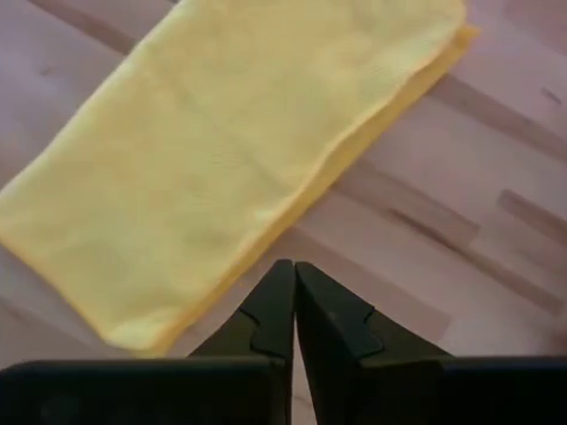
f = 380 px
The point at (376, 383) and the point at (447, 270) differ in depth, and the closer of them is the point at (376, 383).
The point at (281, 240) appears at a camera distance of 245 mm.
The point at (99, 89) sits 235 mm from the camera.
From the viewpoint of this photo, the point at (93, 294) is 243 mm away.
